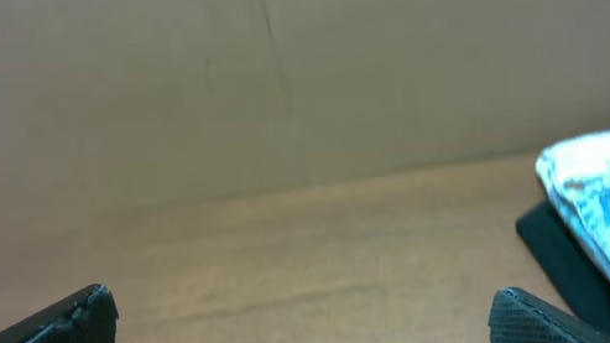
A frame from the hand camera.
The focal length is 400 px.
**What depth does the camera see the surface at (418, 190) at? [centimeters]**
About 56.7 cm.

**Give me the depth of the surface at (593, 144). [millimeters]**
Approximately 486 mm.

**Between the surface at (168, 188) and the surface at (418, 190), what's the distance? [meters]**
~0.420 m

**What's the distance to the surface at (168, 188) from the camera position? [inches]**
Roughly 27.6 in from the viewpoint.

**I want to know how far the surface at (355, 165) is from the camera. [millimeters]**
I'd estimate 639 mm.

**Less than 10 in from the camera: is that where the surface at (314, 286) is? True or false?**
False.

